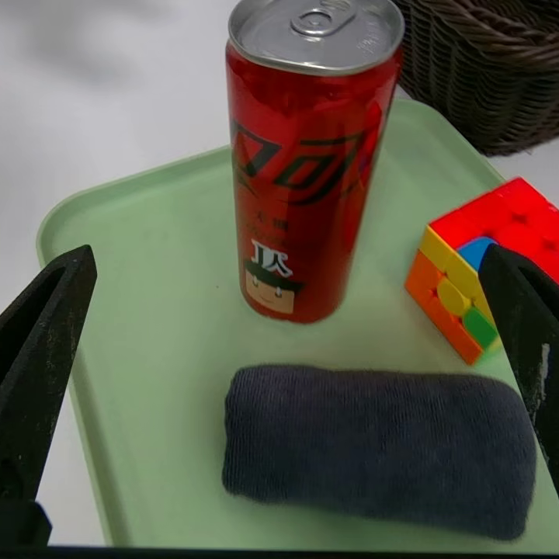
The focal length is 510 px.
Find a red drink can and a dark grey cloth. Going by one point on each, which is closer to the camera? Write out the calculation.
Red drink can: at (312, 51), depth ≈ 14.6 cm
Dark grey cloth: at (367, 443), depth ≈ 18.6 cm
Comparison: 14.6 < 18.6
Closer: red drink can
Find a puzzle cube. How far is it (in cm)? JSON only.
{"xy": [508, 218], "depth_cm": 22.4}
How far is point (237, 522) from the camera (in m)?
0.21
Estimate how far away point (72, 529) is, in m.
0.22
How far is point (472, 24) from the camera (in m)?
0.24
